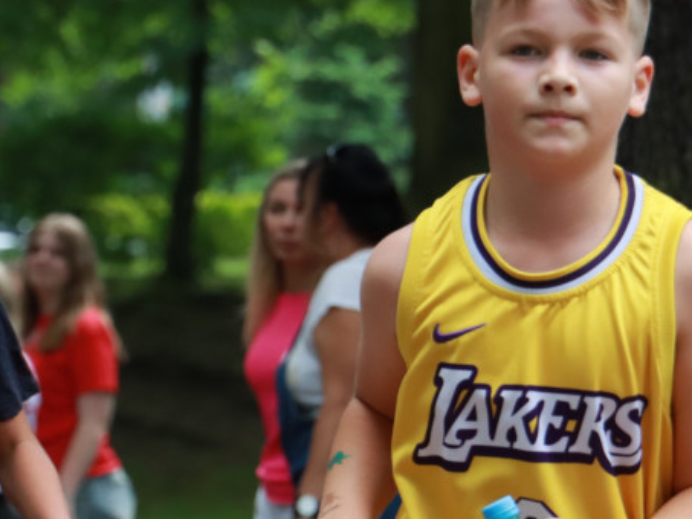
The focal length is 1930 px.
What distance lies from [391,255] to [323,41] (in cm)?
1773

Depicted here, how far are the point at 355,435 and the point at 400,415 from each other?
0.18 m

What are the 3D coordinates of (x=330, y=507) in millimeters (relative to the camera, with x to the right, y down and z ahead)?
(-25, 414, 3210)

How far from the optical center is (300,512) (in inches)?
218

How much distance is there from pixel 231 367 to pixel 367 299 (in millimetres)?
21255

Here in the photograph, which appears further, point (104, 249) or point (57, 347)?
point (104, 249)

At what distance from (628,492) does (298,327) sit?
10.8 ft

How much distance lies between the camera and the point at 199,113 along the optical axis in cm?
2388

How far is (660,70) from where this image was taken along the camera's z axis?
5435 mm

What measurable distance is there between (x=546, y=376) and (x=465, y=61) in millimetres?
570

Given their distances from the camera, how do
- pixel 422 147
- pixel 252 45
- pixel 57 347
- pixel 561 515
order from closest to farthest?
pixel 561 515 → pixel 57 347 → pixel 422 147 → pixel 252 45

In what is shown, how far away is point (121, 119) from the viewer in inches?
1023

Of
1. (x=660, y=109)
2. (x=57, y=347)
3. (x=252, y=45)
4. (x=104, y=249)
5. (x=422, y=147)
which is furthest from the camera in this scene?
(x=104, y=249)

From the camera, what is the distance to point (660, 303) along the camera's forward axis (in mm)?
3020

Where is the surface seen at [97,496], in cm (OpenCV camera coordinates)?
(-101, 97, 778)

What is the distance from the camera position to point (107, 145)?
1036 inches

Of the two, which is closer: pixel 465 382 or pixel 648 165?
pixel 465 382

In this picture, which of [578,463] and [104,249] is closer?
[578,463]

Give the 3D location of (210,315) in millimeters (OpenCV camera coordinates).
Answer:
(-1769, 724, 25074)

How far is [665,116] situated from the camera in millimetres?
5421

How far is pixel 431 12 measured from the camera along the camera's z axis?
13111 millimetres

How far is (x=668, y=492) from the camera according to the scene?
3.13 meters

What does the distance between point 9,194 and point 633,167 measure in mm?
21354
